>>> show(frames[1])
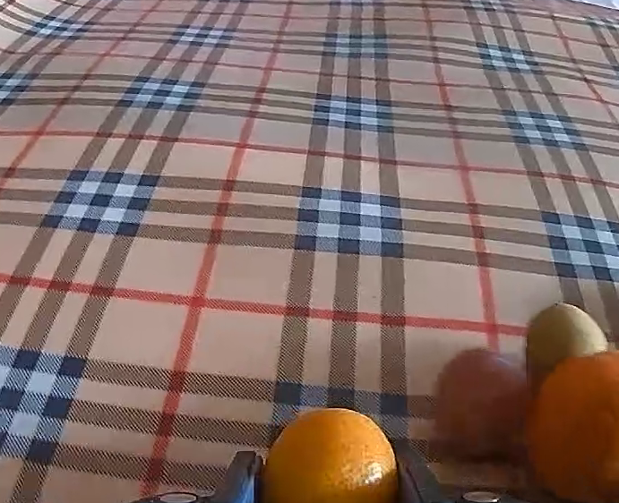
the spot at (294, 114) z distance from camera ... 32.8 cm.
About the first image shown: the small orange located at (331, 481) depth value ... 13.0 cm.
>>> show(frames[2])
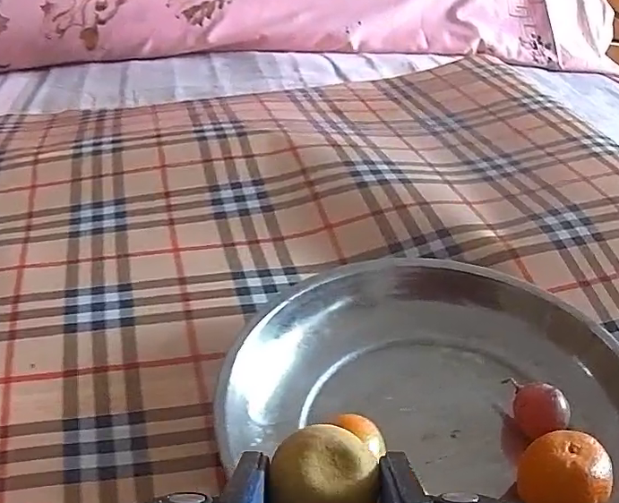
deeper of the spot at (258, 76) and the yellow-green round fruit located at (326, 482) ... The spot at (258, 76).
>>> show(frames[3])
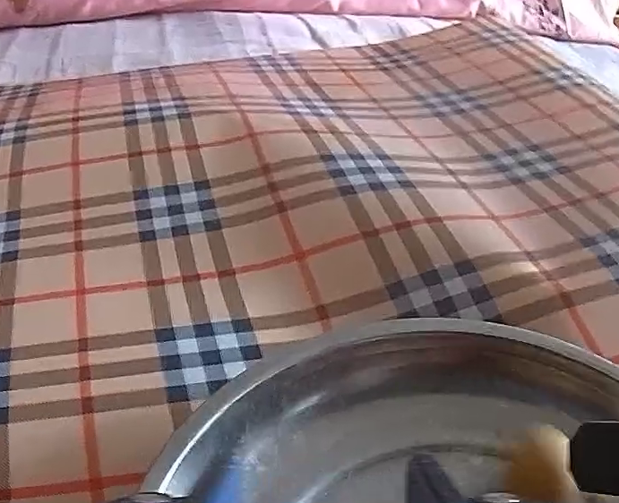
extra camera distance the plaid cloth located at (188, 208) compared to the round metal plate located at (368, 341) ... 10.1 cm.
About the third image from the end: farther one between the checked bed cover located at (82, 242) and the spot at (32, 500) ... The checked bed cover located at (82, 242).
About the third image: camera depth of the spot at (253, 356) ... 25.6 cm.
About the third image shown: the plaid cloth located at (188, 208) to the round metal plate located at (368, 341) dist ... 13.9 cm.
